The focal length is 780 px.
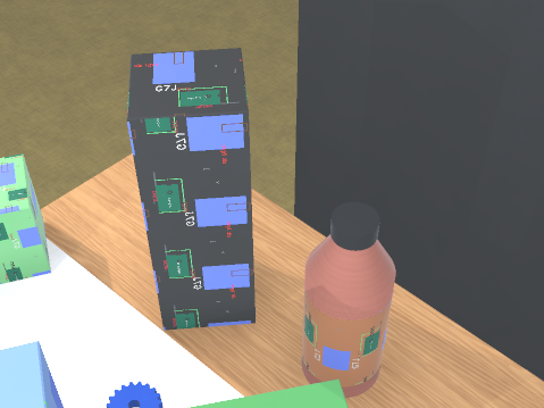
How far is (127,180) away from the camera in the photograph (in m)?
0.74

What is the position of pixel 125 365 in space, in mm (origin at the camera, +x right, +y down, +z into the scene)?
(-112, 123, 589)

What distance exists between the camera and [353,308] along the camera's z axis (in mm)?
496

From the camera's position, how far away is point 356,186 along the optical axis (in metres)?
0.97

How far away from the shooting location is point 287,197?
65.58 inches

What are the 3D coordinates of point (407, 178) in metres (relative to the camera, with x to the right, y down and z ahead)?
(0.155, -0.029, 0.895)

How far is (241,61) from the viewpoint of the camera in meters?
0.51

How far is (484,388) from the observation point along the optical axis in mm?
576

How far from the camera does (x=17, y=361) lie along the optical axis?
0.35 metres

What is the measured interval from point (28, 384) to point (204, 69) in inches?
9.48

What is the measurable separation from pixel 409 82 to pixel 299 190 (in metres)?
0.29

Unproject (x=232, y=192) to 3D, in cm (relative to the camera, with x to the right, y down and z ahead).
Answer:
(-2.6, -0.8, 51.7)

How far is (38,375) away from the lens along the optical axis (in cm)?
34.4

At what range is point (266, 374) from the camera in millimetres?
585
